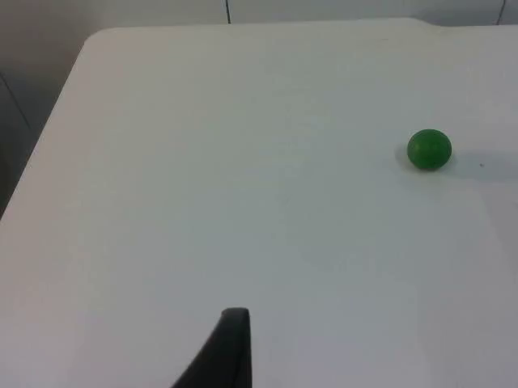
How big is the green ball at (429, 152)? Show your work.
Real size ~ 4.2 cm
Opposite edges: (429, 129), (429, 170)
Size in the image = 170 - 129 = 41 px
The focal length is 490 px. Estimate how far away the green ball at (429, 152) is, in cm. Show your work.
Distance = focal length * real size / size in the image = 490 * 4.2 / 41 = 50.2 cm
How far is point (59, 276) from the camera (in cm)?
45.5
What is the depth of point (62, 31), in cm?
73.7
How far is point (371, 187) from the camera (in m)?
0.51
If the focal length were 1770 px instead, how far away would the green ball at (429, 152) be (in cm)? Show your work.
Distance = focal length * real size / size in the image = 1770 * 4.2 / 41 = 181.3 cm
